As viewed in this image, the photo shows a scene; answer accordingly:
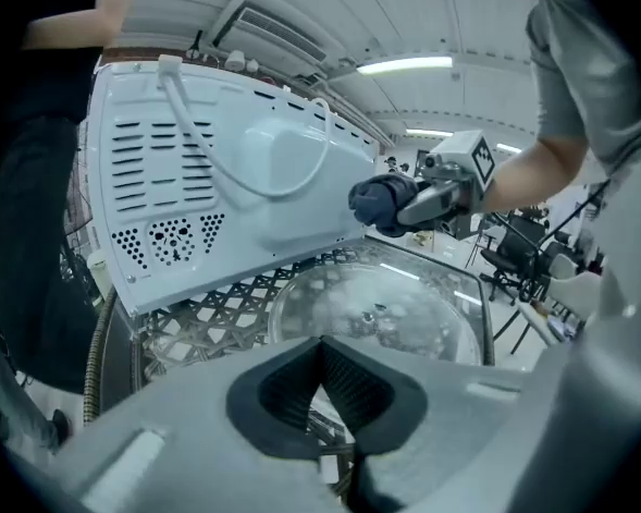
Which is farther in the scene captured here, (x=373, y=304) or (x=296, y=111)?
(x=373, y=304)

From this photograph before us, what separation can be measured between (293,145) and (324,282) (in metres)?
0.196

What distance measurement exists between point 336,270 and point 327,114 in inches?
9.70

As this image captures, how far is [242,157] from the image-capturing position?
0.482ft

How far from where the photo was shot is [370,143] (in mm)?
301

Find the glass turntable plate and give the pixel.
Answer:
(378, 308)

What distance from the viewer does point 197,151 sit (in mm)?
118

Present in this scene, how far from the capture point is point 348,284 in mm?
260

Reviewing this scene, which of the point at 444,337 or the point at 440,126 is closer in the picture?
the point at 444,337

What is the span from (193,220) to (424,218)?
0.267 m

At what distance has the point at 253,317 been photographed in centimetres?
19.2

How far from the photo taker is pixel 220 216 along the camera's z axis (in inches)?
6.28

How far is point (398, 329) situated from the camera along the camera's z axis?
188 millimetres

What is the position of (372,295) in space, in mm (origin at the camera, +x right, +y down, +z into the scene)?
(80, 60, 242)

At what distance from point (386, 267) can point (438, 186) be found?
0.197 metres

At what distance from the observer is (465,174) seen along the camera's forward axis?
168mm

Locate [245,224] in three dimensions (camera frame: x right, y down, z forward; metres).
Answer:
(-0.088, -0.037, 0.182)

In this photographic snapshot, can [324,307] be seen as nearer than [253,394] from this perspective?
No
